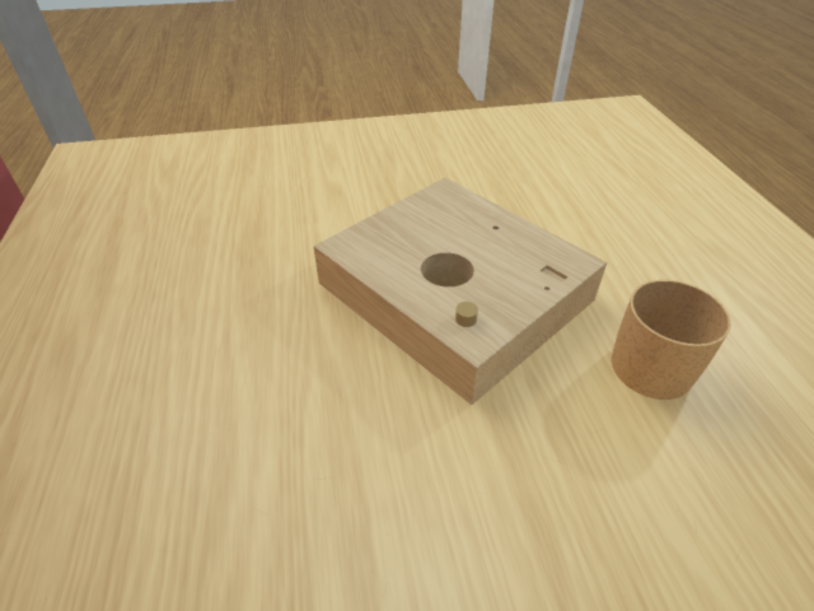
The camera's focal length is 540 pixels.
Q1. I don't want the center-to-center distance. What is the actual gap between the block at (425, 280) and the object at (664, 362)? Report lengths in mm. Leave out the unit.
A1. 41

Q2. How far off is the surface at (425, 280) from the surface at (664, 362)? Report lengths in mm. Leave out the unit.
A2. 186

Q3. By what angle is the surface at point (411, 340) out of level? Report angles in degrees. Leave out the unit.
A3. 90

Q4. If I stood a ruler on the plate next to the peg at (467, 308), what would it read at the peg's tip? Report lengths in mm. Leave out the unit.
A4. 11

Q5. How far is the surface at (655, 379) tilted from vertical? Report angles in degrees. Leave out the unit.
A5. 3

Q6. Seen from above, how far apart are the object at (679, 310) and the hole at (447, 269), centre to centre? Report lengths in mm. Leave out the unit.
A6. 175

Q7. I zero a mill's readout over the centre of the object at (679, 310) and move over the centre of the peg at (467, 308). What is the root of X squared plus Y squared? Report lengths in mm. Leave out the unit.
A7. 150

